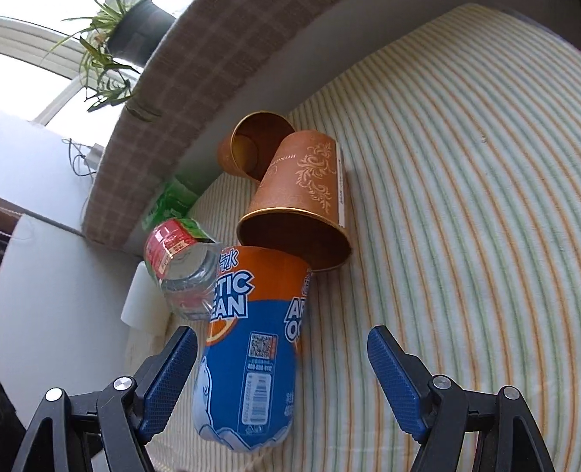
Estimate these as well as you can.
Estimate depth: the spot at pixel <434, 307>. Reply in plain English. I'd say 12 centimeters.
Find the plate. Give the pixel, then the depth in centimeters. I can't spot any plate.
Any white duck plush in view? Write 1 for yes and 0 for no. 0
